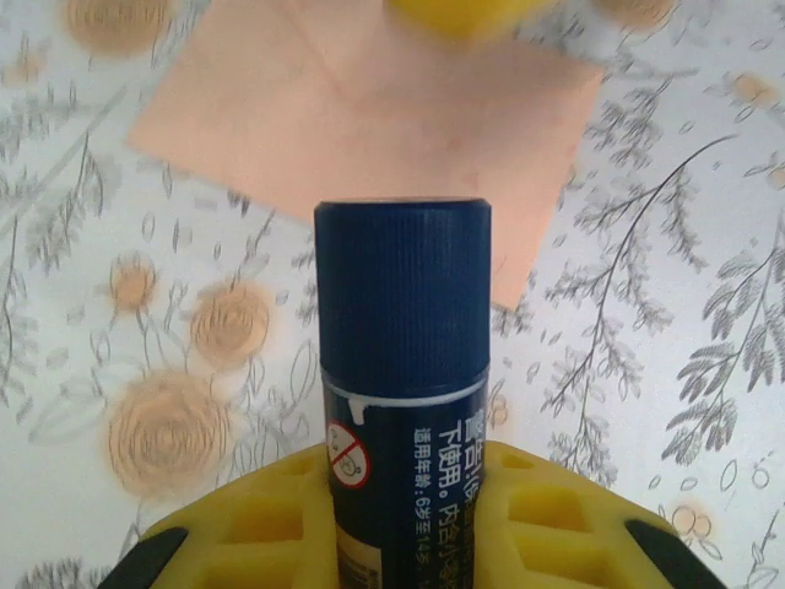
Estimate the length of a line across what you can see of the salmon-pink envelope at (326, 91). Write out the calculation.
Actual span ≈ 16.0 cm
Endpoints: (193, 35), (558, 189)
Span in the image = √((558 - 193)² + (189 - 35)²) = 396 px
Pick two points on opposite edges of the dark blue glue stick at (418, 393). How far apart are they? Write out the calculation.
Actual span ≈ 2.3 cm
Endpoints: (324, 393), (486, 393)
Span in the image = 486 - 324 = 162 px
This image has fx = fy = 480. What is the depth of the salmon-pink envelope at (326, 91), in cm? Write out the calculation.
Depth = focal length · actual span / span in the image = 480 · 16.0 / 396 = 19.4 cm
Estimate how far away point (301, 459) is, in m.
0.083
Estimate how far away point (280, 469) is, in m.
0.080
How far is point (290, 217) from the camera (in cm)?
17.8
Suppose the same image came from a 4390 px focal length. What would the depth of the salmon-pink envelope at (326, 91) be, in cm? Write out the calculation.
Depth = focal length · actual span / span in the image = 4390 · 16.0 / 396 = 177.4 cm
